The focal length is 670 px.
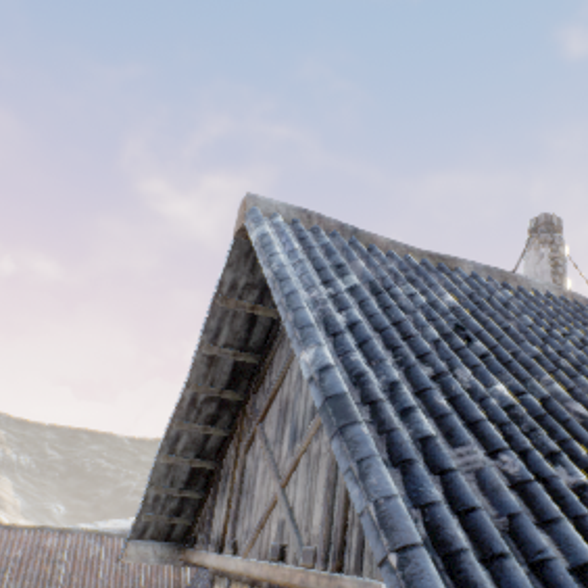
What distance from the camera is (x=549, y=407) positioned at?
147 inches

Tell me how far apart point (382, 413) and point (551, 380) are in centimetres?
173

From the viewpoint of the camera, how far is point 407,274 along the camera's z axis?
18.4 feet

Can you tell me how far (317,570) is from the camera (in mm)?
4172

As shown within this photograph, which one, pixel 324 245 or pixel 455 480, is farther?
pixel 324 245

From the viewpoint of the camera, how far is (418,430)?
2.93 meters

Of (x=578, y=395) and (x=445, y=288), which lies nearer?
(x=578, y=395)

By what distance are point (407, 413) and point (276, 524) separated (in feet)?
8.45

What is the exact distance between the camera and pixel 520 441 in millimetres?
3115

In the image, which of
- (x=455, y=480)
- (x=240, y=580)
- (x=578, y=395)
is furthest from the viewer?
(x=240, y=580)

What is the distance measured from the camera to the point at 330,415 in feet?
9.47

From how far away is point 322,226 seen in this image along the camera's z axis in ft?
19.7

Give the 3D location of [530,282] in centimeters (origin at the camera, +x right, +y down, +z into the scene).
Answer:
(249, -10, 666)

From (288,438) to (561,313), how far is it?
284 centimetres

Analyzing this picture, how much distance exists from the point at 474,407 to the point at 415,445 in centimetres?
55

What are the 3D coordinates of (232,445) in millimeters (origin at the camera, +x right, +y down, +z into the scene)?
(-591, 1602, 7079)

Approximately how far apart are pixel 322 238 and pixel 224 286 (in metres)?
1.13

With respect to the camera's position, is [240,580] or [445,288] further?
[240,580]

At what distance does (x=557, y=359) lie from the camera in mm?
4620

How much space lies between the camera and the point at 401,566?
205cm

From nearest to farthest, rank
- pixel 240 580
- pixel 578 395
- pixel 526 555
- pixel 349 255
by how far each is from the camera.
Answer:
pixel 526 555
pixel 578 395
pixel 349 255
pixel 240 580

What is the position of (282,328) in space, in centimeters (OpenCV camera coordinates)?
(-6, 34, 623)

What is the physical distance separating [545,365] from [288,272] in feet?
6.18
